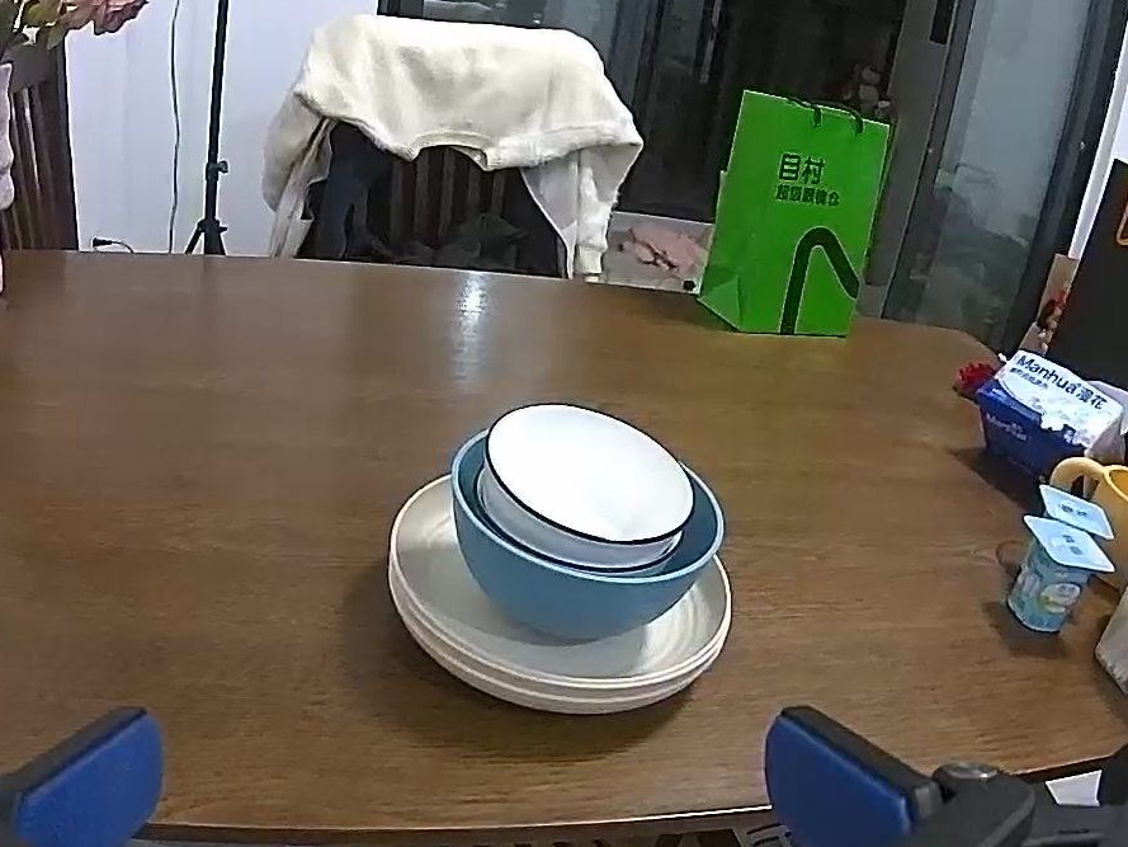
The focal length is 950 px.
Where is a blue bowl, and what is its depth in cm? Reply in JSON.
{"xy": [567, 601], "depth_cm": 46.5}
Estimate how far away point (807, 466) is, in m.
0.790
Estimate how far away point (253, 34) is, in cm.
194.0
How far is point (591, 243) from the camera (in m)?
1.845
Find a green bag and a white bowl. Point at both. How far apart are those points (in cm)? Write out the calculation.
Green bag: pixel (800, 188), depth ≈ 100.3 cm
White bowl: pixel (581, 486), depth ≈ 49.0 cm
Gap in the image plane ≈ 46.7 cm
Depth gap = 100.3 - 49.0 = 51.3 cm
Straight-line distance = sqrt(gap in the image plane^2 + depth gap^2) = sqrt(46.7^2 + 51.3^2) = 69.4 cm
